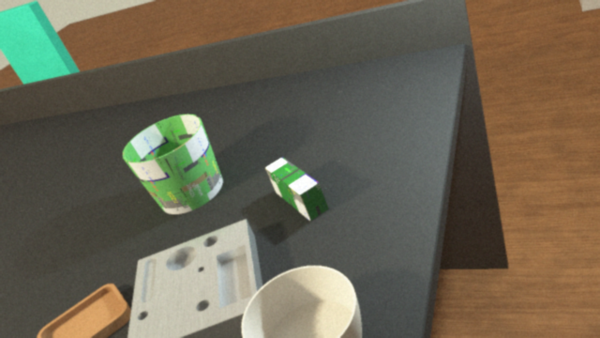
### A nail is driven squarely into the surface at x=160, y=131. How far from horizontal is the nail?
5 deg

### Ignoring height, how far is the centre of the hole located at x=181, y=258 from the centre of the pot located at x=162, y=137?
8.5 inches

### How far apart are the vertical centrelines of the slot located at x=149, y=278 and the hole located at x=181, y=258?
1.9 inches

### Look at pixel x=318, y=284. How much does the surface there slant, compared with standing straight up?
8 deg

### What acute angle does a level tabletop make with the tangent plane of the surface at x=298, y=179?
0 deg

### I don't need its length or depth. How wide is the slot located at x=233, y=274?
1.6 inches

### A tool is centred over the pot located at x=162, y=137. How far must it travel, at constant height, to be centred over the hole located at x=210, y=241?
8.2 inches

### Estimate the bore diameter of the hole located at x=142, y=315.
0.6 inches

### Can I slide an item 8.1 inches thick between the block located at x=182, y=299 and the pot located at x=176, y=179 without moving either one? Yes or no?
no

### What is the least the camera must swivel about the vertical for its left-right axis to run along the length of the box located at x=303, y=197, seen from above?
59 deg

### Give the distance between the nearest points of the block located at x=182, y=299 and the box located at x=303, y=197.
2.9 inches

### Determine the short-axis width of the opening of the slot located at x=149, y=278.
0.7 inches

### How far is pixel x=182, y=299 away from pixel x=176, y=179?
9.2 inches

